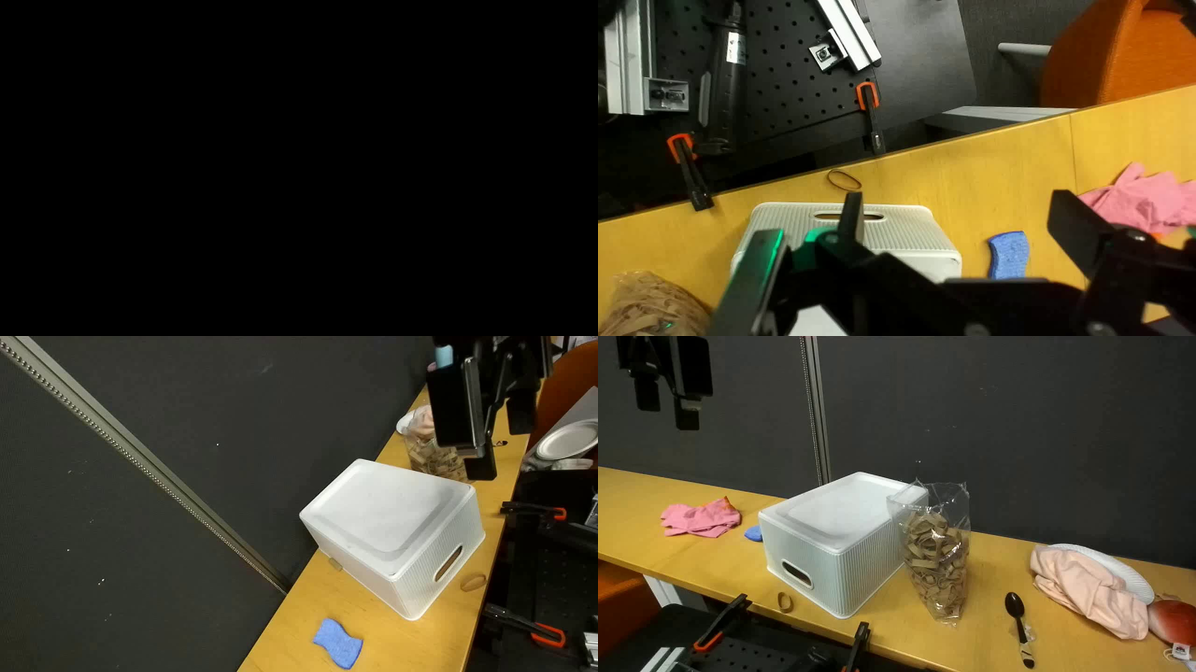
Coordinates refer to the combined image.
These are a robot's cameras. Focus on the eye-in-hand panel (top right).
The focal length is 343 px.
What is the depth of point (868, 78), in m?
0.515
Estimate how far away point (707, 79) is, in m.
0.464
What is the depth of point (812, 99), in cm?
50.3
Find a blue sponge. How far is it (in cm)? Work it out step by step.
Location: (1009, 253)
Endpoints: (991, 255), (1029, 255)
Size in the image = 1029 - 991 = 38 px
True size: about 7.0 cm
Depth = focal length * true size / size in the image = 343 * 7.0 / 38 = 63.2 cm
